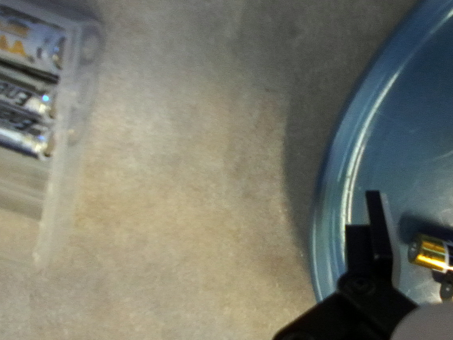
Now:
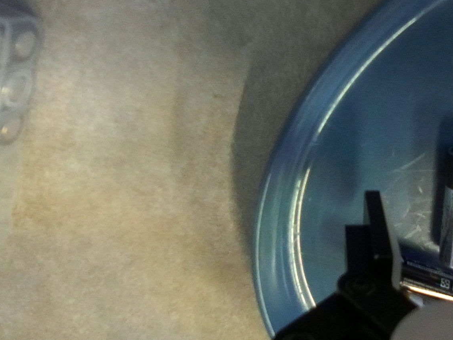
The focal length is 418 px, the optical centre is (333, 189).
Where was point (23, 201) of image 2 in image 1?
[84, 201]
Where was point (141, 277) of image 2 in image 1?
[195, 273]
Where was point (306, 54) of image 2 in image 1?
[355, 43]
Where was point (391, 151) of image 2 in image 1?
[440, 135]
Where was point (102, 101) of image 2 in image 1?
[159, 100]
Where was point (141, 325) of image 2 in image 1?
[195, 321]
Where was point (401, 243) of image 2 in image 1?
[450, 229]
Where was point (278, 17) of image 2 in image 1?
[328, 9]
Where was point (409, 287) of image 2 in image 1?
out of view
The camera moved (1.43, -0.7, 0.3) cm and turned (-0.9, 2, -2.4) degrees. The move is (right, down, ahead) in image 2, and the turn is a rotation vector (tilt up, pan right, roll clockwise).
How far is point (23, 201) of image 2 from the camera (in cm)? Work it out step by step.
In image 1: (84, 201)
Lens distortion: small
Corrected for the turn = (84, 201) rotated by (0.9, -2, 2.4) degrees = (64, 184)
Parallax in x = 64 - 23 = 41 px
Pixels from centre = 64 - 333 = -269 px
Depth = (focal length * move right - pixels from centre * move ahead) / parallax = (418 * 1.43 - (-269) * 0.3) / 41 = (597.74 - (-80.7)) / 41 = 678.44 / 41 = 16.5 cm
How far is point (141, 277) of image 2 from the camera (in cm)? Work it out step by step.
In image 1: (195, 273)
Lens distortion: small
Corrected for the turn = (195, 273) rotated by (0.9, -2, 2.4) degrees = (176, 261)
Parallax in x = 176 - 141 = 35 px
Pixels from centre = 176 - 333 = -157 px
Depth = (focal length * move right - pixels from centre * move ahead) / parallax = (418 * 1.43 - (-157) * 0.3) / 35 = (597.74 - (-47.1)) / 35 = 644.84 / 35 = 18.4 cm
